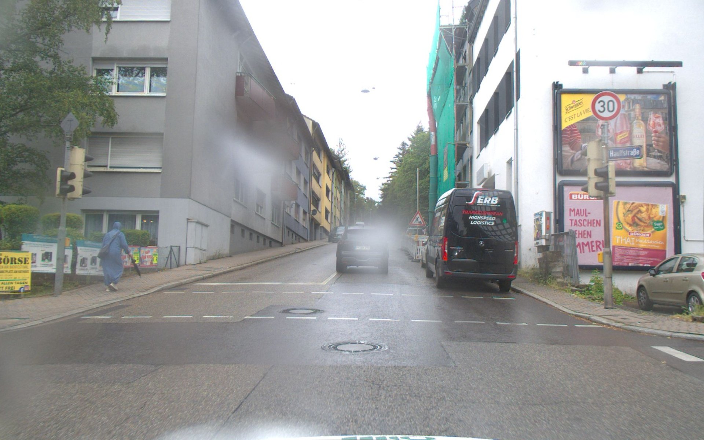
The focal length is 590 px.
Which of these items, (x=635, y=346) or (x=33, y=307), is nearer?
(x=635, y=346)

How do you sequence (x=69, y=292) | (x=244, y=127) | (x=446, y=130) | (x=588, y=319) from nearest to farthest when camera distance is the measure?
1. (x=588, y=319)
2. (x=69, y=292)
3. (x=244, y=127)
4. (x=446, y=130)

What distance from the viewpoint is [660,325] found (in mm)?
9252

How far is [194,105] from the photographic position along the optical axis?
22313 millimetres

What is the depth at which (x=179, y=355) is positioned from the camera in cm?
705

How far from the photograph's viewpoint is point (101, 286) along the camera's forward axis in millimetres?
14672

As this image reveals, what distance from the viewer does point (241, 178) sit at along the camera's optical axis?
3063 cm

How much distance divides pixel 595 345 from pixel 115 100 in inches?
789

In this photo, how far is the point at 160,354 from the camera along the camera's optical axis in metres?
7.12

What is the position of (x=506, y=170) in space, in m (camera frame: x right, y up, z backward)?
(5.73, 1.69, -22.82)

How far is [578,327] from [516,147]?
478 inches

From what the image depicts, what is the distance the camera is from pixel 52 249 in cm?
1399

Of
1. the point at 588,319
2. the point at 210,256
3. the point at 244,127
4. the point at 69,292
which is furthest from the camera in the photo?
the point at 244,127

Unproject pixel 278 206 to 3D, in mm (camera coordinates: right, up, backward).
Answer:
(-5467, 668, -40979)

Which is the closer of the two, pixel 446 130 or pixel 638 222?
pixel 638 222

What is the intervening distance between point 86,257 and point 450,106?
2386 cm

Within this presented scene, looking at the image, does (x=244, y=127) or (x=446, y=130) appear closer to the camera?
(x=244, y=127)

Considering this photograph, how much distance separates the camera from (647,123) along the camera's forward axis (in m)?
20.1

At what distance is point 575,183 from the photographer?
63.7 ft

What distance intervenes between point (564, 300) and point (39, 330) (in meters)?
9.97

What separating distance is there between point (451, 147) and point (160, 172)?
16.7 meters

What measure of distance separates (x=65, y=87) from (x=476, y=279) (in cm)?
1461

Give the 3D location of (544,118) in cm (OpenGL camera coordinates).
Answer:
(645, 322, -2042)
